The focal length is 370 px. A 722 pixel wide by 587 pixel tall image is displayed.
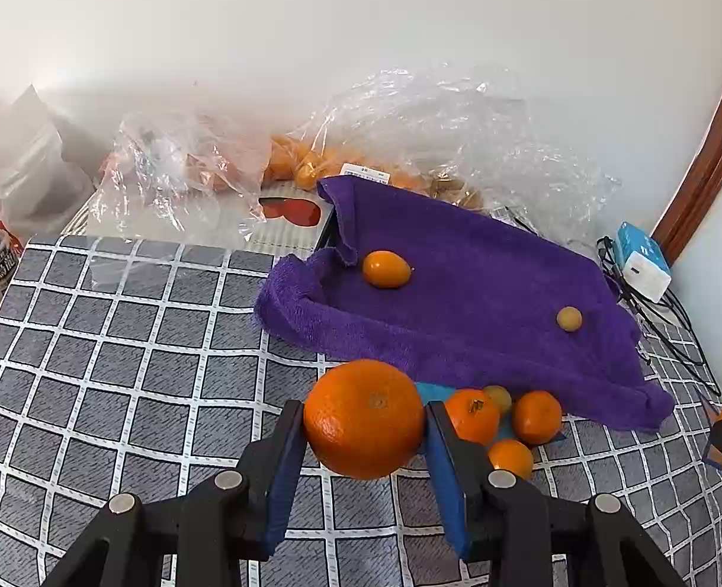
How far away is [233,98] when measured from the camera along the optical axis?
0.420 metres

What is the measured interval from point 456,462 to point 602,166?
2.033 feet

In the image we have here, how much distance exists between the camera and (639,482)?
22.1 centimetres

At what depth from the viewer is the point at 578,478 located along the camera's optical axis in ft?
0.724

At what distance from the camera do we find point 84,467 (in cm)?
15.1

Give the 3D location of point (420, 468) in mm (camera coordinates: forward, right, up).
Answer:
(211, 38, -111)

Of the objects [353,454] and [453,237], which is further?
[453,237]

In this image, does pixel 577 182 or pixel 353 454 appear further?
pixel 577 182

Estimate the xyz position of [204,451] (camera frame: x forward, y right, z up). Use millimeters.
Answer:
(184, -91, -90)

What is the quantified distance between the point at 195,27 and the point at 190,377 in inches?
17.16

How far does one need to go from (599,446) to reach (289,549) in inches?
10.26

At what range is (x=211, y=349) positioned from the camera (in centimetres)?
23.5

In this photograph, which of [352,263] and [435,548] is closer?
[435,548]

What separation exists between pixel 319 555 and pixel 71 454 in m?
0.161

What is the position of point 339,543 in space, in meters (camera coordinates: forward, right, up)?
(0.166, -0.012, -0.136)

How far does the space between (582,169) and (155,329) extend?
515 mm

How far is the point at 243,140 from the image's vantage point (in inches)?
14.14

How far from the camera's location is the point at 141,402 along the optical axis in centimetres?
19.4

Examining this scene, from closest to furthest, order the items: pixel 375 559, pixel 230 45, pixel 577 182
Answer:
pixel 375 559 → pixel 230 45 → pixel 577 182

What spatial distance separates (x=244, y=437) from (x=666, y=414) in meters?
0.382

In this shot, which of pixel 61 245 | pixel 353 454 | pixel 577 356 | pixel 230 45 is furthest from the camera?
pixel 230 45

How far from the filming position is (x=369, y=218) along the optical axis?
1.235 feet

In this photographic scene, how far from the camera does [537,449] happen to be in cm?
23.6
